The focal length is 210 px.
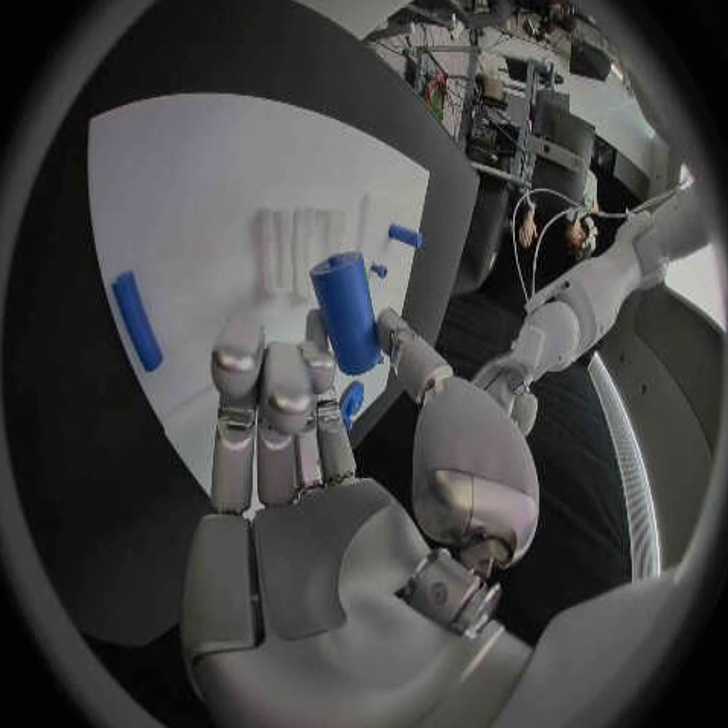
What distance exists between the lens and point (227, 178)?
0.087 meters

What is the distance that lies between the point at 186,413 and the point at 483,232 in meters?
1.548

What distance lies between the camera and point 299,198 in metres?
0.131

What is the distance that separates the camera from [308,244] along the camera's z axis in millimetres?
156

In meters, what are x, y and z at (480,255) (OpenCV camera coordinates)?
(0.805, -0.598, 1.201)

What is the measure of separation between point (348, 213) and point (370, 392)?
0.299 metres

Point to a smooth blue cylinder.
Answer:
(346, 311)

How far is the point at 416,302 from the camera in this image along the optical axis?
0.438 m

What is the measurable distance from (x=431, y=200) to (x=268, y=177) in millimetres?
291

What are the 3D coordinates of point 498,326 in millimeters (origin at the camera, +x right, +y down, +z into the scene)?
(1623, -357, 2138)

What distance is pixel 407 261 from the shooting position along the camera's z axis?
1.026 feet

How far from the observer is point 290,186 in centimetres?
12.1

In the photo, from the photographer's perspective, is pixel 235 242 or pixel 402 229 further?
pixel 402 229

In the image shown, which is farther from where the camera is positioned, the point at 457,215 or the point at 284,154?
the point at 457,215

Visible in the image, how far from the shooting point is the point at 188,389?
0.119 m

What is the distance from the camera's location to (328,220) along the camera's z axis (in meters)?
0.161

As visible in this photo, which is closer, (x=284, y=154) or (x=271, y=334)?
(x=284, y=154)

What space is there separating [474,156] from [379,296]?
4.003 ft
